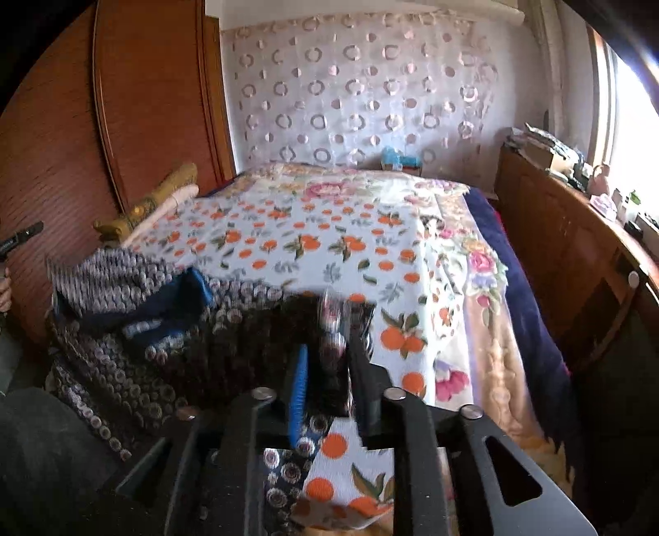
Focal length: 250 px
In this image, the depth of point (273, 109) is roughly six feet.
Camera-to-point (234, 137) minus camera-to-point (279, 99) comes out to one foot.
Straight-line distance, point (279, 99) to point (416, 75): four feet.
